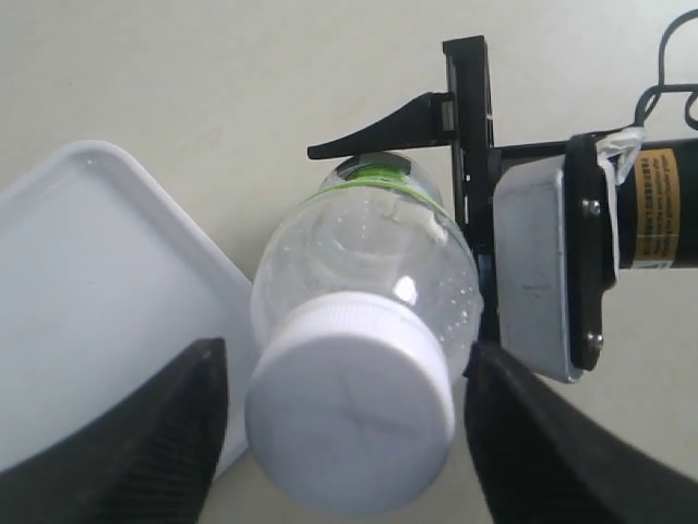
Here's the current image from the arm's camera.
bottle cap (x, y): 349,423
